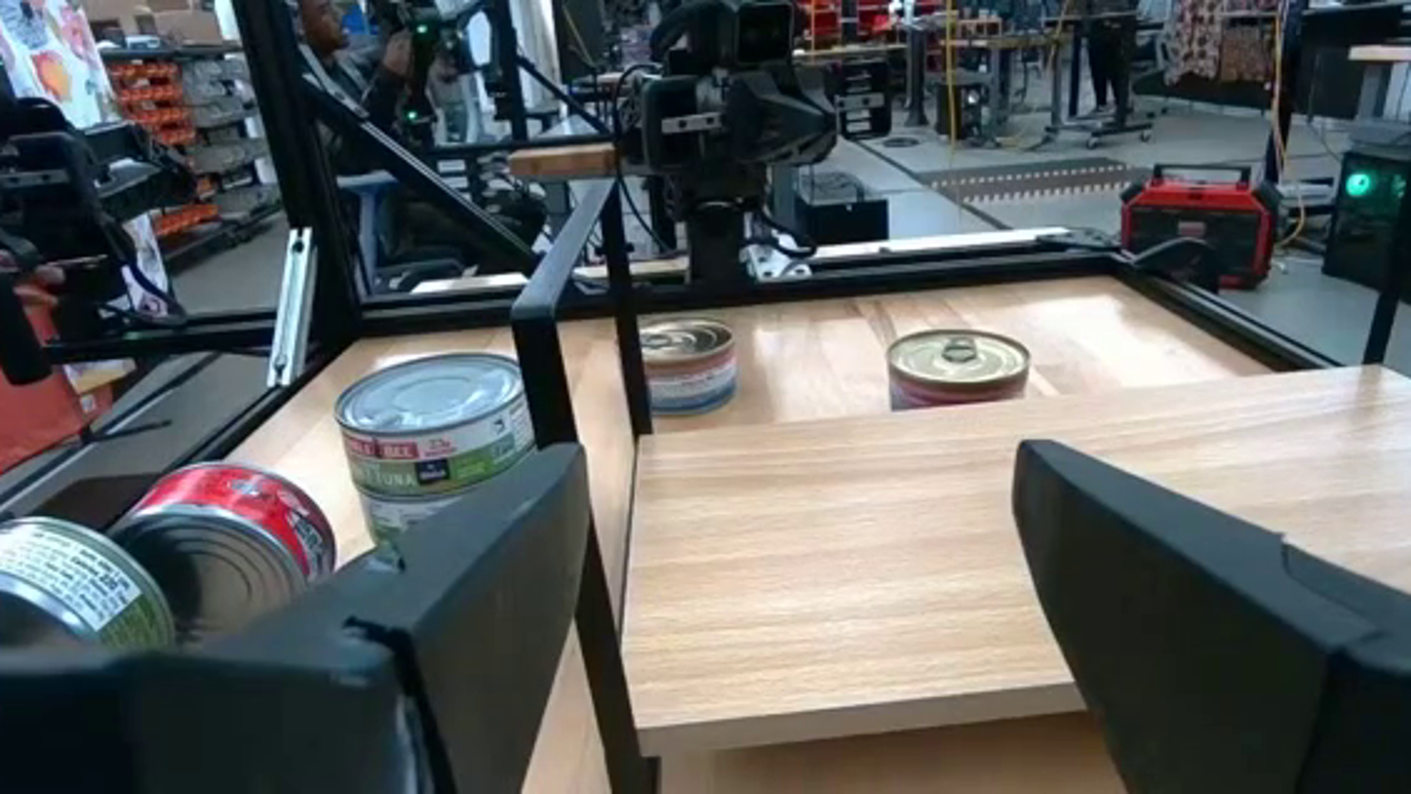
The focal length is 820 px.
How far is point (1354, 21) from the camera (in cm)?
327.9
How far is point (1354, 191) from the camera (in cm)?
296.2
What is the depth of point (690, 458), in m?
0.379
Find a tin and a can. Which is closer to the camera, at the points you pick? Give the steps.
Tin: at (952, 365), depth ≈ 48.9 cm
Can: at (41, 585), depth ≈ 28.8 cm
Depths: 28.8 < 48.9
Closer to the camera: can
